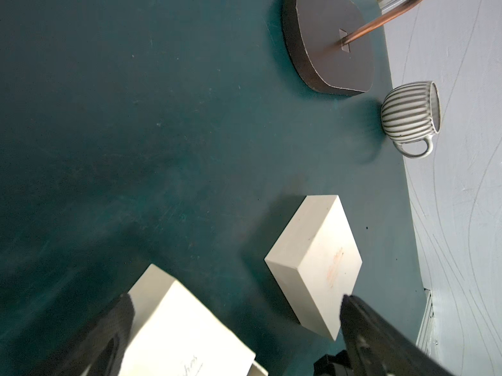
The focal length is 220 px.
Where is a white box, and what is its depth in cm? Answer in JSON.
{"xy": [312, 260], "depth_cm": 17.8}
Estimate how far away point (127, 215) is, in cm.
12.4
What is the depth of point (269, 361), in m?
0.191
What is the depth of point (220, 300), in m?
0.161
